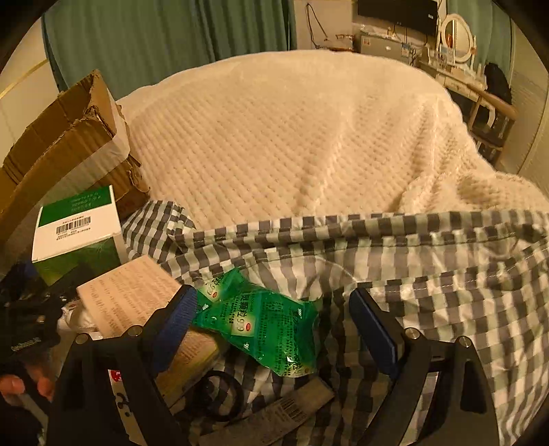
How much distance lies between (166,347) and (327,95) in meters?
0.311

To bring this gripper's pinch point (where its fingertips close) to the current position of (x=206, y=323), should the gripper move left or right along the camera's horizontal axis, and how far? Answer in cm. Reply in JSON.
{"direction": "left", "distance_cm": 3.9}

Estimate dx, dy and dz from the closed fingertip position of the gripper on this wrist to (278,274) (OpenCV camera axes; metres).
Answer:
(0.002, -0.004, 0.020)

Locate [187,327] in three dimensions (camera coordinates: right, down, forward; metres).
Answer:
(-0.043, 0.048, 0.091)

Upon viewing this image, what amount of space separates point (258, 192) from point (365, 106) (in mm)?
193

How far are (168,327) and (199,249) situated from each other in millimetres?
93

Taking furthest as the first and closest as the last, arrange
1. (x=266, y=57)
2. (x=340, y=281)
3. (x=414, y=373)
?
1. (x=266, y=57)
2. (x=340, y=281)
3. (x=414, y=373)

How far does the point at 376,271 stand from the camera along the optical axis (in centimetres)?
12.2

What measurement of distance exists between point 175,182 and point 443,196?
0.301 m

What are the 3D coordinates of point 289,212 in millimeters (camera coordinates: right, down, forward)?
(14, -16, 190)

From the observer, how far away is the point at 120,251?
0.138m

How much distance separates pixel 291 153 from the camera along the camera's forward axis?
0.712 feet

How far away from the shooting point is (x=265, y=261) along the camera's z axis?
155 millimetres

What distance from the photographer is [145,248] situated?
7.48 inches

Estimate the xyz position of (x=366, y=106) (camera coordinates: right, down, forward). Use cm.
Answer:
(12.4, -16.7, 23.3)

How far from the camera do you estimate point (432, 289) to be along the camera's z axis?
95 mm

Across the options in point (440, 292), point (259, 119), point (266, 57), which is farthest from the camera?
point (266, 57)

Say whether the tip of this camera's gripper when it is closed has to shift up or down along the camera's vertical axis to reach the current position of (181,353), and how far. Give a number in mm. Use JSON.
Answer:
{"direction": "down", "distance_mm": 32}

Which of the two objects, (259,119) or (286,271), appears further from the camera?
(259,119)

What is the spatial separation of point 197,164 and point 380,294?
22.7 cm

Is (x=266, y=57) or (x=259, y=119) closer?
(x=259, y=119)

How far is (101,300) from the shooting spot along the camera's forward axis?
0.324 ft

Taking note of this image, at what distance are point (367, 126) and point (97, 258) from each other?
0.311m

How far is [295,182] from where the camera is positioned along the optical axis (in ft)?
0.668

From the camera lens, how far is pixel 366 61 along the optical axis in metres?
0.281

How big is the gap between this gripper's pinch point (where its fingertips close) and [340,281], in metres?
0.043

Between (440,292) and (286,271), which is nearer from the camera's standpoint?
(440,292)
